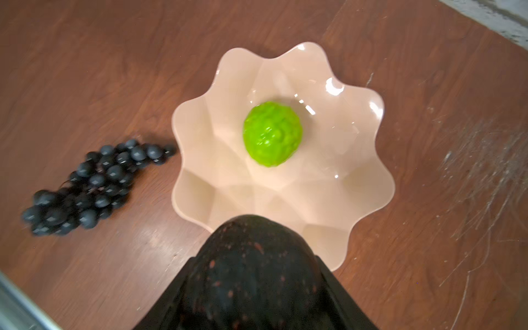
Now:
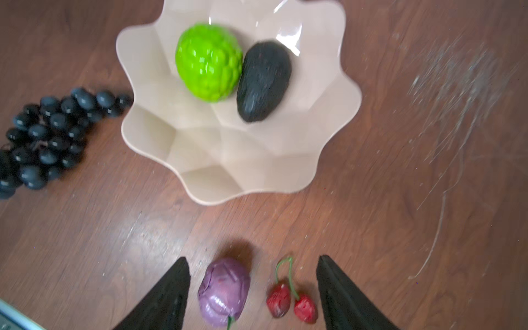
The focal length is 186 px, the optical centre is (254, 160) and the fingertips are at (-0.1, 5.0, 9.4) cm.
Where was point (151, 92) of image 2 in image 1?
[198, 154]
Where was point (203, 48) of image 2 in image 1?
[264, 125]
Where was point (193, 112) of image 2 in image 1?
[230, 167]
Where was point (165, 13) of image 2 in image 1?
[216, 87]
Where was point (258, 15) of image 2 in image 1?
[298, 87]
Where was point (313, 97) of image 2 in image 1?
[345, 170]
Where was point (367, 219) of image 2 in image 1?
[388, 289]
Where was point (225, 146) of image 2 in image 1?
[257, 203]
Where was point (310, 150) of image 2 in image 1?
[341, 226]
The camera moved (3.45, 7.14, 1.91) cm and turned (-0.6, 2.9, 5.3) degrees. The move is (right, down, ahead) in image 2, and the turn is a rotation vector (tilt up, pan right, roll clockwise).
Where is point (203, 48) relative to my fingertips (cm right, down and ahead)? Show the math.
Same point in image 1: (264, 125)
Lens distortion: small
Without the rotation = (264, 125) rotated by (0.6, -2.9, -5.3) degrees = (251, 123)
Parallax in y = 123 - 48 = 75 px
Pixels from centre = 123 - 160 = -37 px
Depth = (focal length * move down - pixels from centre * move ahead) / parallax = (186 * 7.14 - (-37) * 1.91) / 75 = (1328.04 - (-70.67)) / 75 = 1398.71 / 75 = 18.6 cm
Right of the camera ~ -5.1 cm
Down from the camera ~ -10.5 cm
Offset = (right, down, depth) - fingertips = (-5.1, -10.5, 18.6) - (-0.1, 5.0, 9.4) = (-5.0, -15.5, 9.2) cm
Is that point where the fingertips would close? no
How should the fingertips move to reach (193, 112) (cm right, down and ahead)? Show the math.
Same point in image 1: (230, 167)
Lens distortion: small
Without the rotation = (230, 167) rotated by (0.6, -2.9, -5.3) degrees = (221, 168)
Parallax in y = 168 - 112 = 56 px
Pixels from centre = 168 - 160 = 8 px
Depth = (focal length * move down - pixels from centre * move ahead) / parallax = (186 * 7.14 - 8 * 1.91) / 56 = (1328.04 - 15.28) / 56 = 1312.76 / 56 = 23.4 cm
Right of the camera ~ -7.7 cm
Down from the camera ~ -5.7 cm
Offset = (right, down, depth) - fingertips = (-7.7, -5.7, 23.4) - (-0.1, 5.0, 9.4) = (-7.6, -10.7, 14.0) cm
Is that point where the fingertips would close? no
